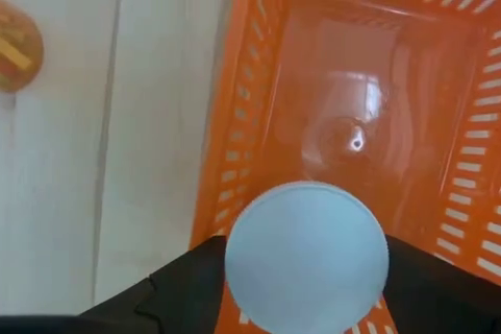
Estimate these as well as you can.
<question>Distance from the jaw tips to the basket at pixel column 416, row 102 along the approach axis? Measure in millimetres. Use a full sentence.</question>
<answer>The forward offset of the basket at pixel column 416, row 102 from the gripper's fingertips along the tool axis is 61 mm.</answer>
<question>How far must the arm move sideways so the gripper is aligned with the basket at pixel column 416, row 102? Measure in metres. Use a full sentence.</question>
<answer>The side-to-side move that centers the gripper on the basket at pixel column 416, row 102 is 0.055 m right.</answer>
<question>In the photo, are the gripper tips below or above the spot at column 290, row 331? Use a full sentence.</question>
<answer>In the photo, the gripper tips are above the spot at column 290, row 331.</answer>
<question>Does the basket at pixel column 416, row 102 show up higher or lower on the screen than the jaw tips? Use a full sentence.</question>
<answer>The basket at pixel column 416, row 102 is higher in the picture.</answer>
